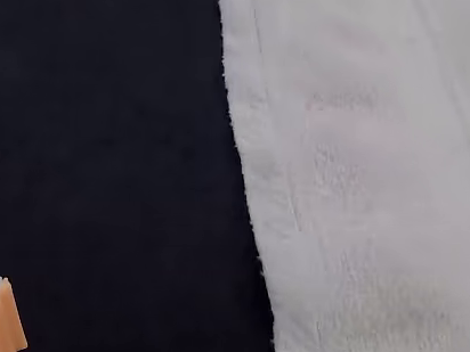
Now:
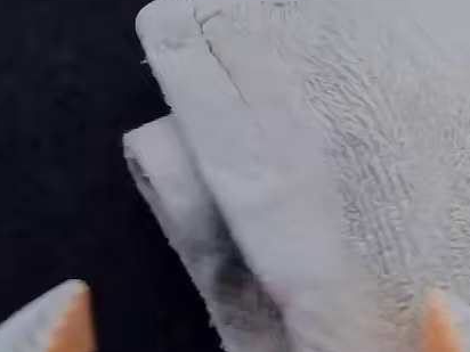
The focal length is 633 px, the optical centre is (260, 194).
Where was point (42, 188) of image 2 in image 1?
out of view
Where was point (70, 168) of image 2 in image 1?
out of view
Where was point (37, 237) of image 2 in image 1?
out of view
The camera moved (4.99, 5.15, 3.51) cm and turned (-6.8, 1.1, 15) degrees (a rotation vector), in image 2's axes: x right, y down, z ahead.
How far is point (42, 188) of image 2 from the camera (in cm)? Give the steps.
Same point in image 1: out of view, so can't triangulate
Depth by eye ≈ 14.0 cm
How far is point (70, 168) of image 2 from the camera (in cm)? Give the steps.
Same point in image 1: out of view, so can't triangulate
Depth by eye ≈ 14.2 cm
